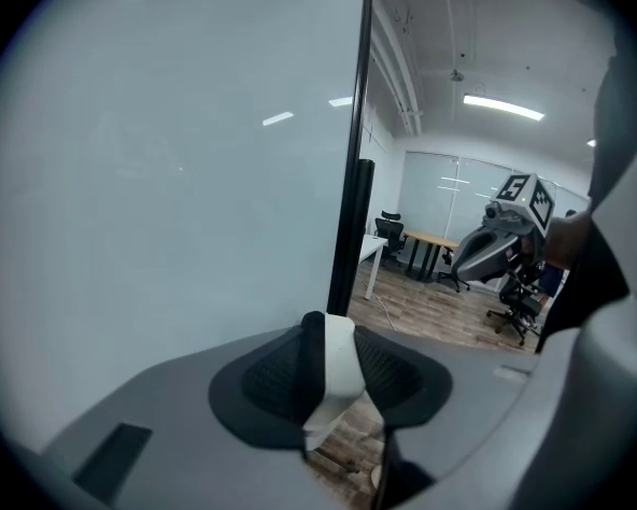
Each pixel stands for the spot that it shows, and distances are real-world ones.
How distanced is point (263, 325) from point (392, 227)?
3057mm

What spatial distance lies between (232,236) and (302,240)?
0.05m

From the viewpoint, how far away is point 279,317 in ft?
0.37

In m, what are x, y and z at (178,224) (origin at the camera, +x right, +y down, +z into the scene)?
(-0.050, -0.010, 0.047)

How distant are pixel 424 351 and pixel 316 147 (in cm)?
13.4

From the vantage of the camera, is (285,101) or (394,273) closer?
(285,101)

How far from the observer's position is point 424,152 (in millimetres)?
2537

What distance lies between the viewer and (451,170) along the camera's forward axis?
7.858 feet

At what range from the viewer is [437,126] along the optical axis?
7.412 ft

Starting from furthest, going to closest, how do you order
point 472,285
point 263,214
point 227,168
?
1. point 472,285
2. point 263,214
3. point 227,168

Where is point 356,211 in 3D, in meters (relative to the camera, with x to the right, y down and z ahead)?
(0.039, -0.045, 0.160)

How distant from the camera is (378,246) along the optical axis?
1.50m

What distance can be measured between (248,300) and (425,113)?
4.26 meters

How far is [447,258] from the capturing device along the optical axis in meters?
2.54

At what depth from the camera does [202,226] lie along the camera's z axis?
2.19 inches

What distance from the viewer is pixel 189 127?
0.04 metres

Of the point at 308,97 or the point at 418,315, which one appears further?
the point at 418,315
